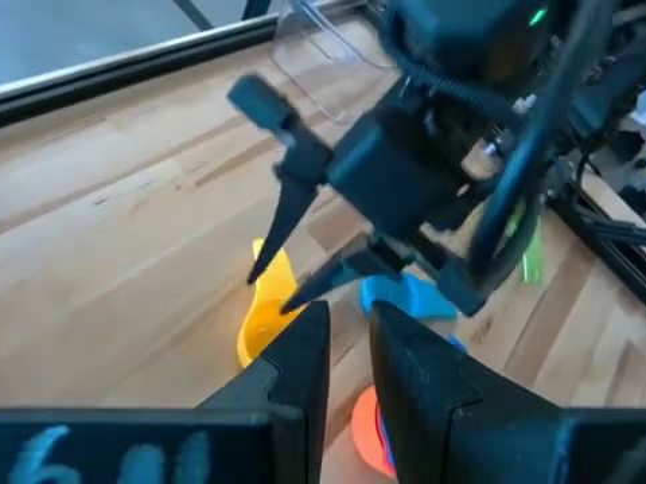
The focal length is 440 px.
**Question:** Camera-to-point (176, 315) range? Use a full sentence.
**Answer:** Along the camera's viewing axis, point (176, 315) is 14.8 inches out.

**Question:** Could you estimate how much farther point (576, 260) is from the camera than point (159, 168)? Use a full sentence.
**Answer:** The depth of point (576, 260) minus the depth of point (159, 168) comes out to 8.5 inches.

**Question:** Tell me the distance between the camera and point (136, 127). Use a full sentence.
**Answer:** Seen from the camera, point (136, 127) lies at a depth of 17.5 inches.

**Question:** I'm trying to figure out if point (252, 147) or point (338, 277) is closer to the camera. Which? Use a full sentence.
**Answer:** Looking at point (252, 147) and point (338, 277), the camera sits closer to point (338, 277).

**Question:** Could you tell me how far apart point (252, 147) and point (159, 168) really are? Tell me briefly.
**Answer:** Straight-line distance, point (252, 147) to point (159, 168): 4.3 inches.

**Question:** How long would a straight line from point (136, 127) to point (576, 260) be? Use a full sentence.
**Answer:** The direct distance between point (136, 127) and point (576, 260) works out to 24.5 inches.

